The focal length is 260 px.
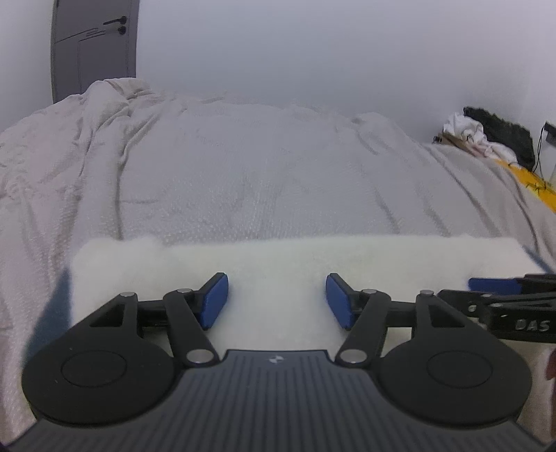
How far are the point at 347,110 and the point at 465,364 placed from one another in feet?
3.984

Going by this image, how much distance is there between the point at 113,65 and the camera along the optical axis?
1.008m

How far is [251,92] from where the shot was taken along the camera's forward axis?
43.58 inches

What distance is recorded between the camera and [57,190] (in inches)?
11.89

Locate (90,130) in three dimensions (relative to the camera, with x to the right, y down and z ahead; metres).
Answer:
(-0.413, -0.193, 0.439)

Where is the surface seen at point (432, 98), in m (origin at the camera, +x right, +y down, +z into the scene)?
(0.710, -0.565, 0.977)

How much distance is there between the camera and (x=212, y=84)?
109.4 centimetres

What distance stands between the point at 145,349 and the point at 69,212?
337 millimetres

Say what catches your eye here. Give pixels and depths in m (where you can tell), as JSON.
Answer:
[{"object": "bed", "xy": [278, 173], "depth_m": 0.397}, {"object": "white fleece garment", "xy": [278, 257]}]

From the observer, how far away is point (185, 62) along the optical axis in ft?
3.377

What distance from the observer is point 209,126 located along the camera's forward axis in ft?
1.744

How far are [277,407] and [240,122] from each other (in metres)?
0.591

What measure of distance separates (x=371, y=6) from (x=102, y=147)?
3.725 feet

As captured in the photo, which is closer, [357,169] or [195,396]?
[195,396]

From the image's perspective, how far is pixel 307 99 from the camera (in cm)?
110.1

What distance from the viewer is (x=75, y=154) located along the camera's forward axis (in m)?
0.379

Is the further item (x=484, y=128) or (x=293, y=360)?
(x=484, y=128)

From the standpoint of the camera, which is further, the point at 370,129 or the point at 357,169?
the point at 370,129
